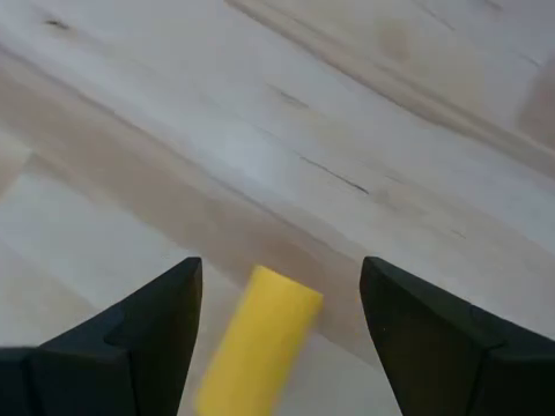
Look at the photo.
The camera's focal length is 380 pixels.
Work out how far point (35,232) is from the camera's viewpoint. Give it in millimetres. Approximately 165 millimetres.
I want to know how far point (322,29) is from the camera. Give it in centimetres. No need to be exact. 19 centimetres from the camera.
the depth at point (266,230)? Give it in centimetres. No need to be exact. It's roughly 17 centimetres from the lens.
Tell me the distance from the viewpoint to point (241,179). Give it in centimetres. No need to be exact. 18 centimetres or so.
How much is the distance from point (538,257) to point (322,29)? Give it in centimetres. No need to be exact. About 15 centimetres apart.
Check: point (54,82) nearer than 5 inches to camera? No.
